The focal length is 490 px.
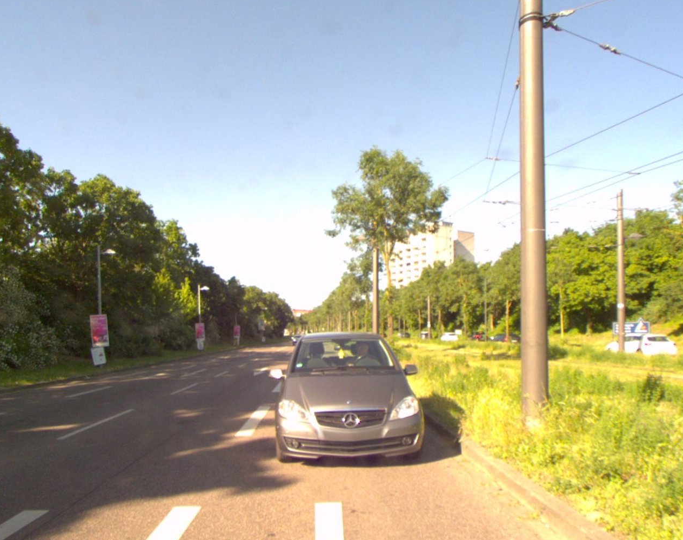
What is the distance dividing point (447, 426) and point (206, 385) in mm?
10796

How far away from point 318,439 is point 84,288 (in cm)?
2727

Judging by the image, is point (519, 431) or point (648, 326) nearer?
point (519, 431)

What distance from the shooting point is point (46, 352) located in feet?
78.0

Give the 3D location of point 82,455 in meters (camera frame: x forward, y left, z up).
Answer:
(6.69, 3.87, -2.74)

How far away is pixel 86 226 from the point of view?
1022 inches

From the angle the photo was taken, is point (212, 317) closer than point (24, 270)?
No

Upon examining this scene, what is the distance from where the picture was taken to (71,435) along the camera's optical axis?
318 inches

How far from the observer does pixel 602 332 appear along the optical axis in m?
51.2

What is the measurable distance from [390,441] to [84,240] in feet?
105

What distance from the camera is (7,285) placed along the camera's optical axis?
2266 cm

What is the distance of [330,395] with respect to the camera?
228 inches

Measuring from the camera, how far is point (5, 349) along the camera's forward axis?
1874 cm

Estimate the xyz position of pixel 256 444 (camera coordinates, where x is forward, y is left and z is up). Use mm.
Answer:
(7279, 1351, -2725)

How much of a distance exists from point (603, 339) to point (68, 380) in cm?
4638

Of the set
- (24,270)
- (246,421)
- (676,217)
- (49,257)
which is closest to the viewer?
(246,421)

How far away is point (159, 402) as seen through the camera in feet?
39.8

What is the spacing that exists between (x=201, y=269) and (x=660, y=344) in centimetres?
4548

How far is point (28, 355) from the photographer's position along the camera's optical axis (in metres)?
20.8

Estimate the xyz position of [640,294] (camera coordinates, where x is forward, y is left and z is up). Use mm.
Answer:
(58030, -32845, -3229)

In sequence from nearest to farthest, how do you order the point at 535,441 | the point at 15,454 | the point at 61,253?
the point at 535,441
the point at 15,454
the point at 61,253

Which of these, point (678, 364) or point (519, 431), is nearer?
point (519, 431)

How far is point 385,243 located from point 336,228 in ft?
8.23
